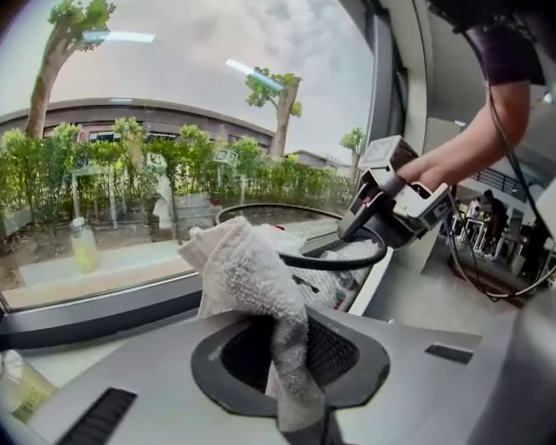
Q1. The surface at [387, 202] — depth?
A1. 0.19 meters

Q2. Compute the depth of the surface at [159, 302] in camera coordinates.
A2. 0.23 meters

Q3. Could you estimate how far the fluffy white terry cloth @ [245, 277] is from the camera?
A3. 0.08 meters

